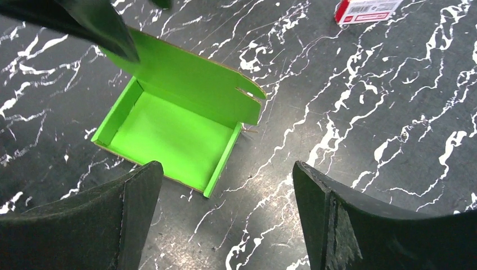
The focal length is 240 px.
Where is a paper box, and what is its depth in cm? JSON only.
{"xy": [356, 11], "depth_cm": 29.8}
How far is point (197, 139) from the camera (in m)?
0.265
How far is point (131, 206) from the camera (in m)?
0.104
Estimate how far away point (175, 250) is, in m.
0.236
